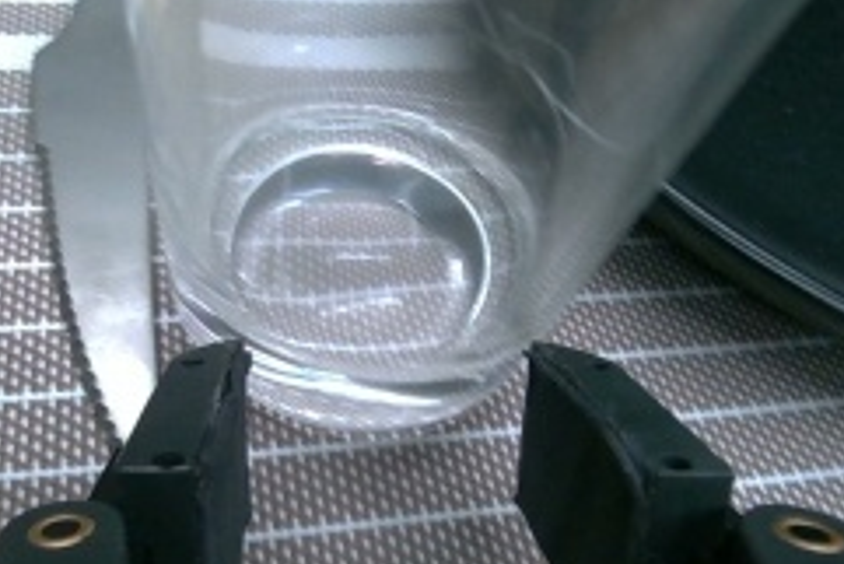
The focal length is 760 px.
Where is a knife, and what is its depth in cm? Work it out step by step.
Location: (85, 96)
Edge pixels: (52, 198), (146, 186)
Span in pixels = sqrt((146 - 52)^2 + (198 - 186)^2) = 95 px
Actual span ≈ 1.7 cm
Depth = focal length * actual span / span in pixels = 760 * 1.7 / 95 = 13.6 cm
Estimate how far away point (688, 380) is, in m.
0.133
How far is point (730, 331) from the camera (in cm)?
13.9
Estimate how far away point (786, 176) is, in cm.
15.1
